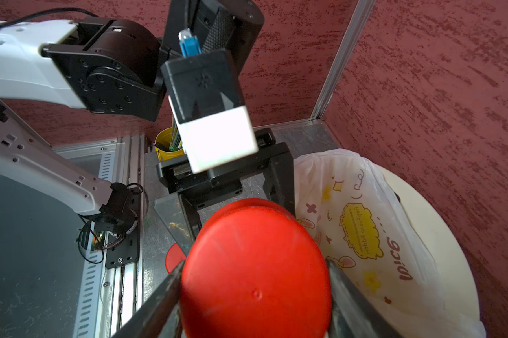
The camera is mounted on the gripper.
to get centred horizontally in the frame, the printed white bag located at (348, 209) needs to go left.
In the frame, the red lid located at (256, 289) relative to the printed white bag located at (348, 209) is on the left.
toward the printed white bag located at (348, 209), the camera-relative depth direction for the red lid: farther
